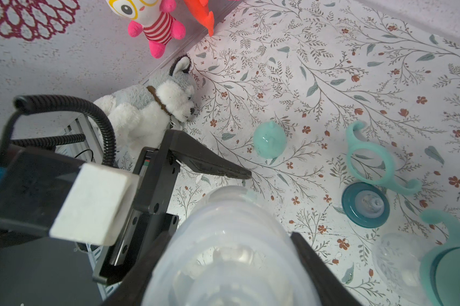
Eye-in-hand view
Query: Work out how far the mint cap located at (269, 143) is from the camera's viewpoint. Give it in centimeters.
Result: 33.8
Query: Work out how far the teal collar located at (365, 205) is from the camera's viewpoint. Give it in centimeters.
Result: 28.4
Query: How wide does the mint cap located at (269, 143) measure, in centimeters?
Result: 6.5
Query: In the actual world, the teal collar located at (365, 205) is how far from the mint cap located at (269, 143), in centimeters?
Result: 17.4
